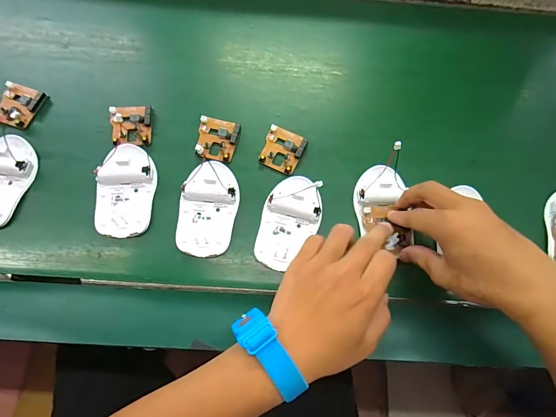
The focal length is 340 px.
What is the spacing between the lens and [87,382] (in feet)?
1.62

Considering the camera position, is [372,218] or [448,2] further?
[448,2]

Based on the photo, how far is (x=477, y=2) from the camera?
48.3cm

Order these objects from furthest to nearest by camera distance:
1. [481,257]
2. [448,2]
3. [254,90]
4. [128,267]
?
[448,2]
[254,90]
[128,267]
[481,257]

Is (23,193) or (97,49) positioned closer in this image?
(23,193)

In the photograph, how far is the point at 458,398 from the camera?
1.03 meters

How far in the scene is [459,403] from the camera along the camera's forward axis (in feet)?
3.37

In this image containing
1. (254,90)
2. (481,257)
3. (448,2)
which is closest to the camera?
(481,257)

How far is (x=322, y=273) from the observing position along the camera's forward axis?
0.896ft

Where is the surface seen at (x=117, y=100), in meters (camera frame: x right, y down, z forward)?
(-0.188, -0.126, 0.402)

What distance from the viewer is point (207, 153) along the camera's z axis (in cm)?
37.5

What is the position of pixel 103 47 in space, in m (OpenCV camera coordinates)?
(-0.216, -0.200, 0.425)

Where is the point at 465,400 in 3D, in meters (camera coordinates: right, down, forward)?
(0.557, 0.570, 1.017)

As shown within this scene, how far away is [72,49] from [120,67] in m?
0.07

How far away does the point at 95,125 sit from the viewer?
0.39 m

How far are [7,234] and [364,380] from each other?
96.7cm

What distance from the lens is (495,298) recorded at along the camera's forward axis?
251 mm

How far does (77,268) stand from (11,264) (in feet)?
0.20

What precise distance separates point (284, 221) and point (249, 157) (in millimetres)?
86

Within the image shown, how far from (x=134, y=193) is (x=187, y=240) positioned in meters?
0.08

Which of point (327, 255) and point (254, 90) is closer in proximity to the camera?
point (327, 255)

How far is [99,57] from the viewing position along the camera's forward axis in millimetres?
420

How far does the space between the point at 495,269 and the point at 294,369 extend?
163mm
